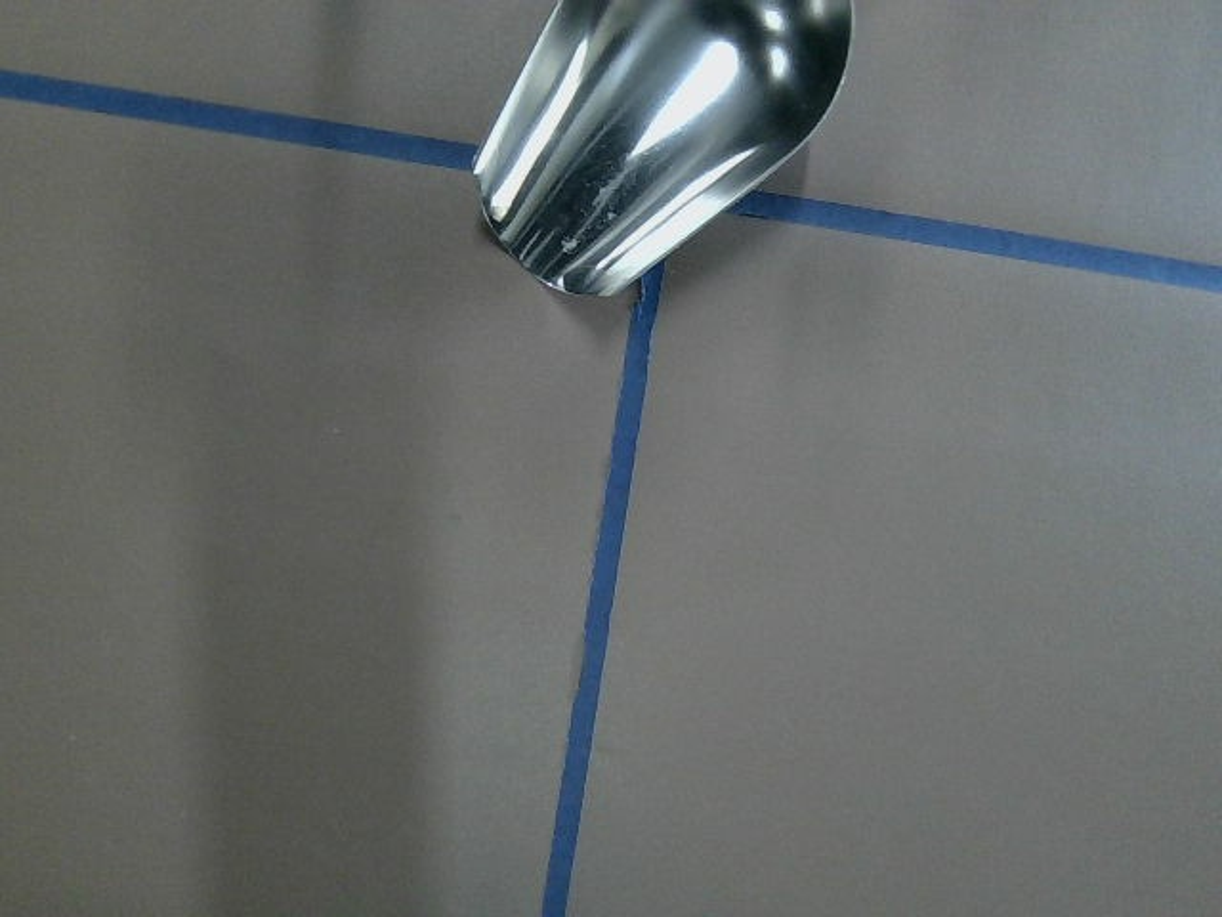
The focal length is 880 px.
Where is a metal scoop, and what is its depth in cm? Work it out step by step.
Pixel: (652, 109)
Opposite edges: (484, 147), (799, 147)
Size in the image = 799 - 484 = 315 px
Actual size ≈ 11.3 cm
Distance from the camera = focal length * actual size / size in the image = 880 * 11.3 / 315 = 31.6 cm
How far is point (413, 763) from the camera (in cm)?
36.0
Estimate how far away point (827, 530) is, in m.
0.357
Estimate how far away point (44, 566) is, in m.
0.345
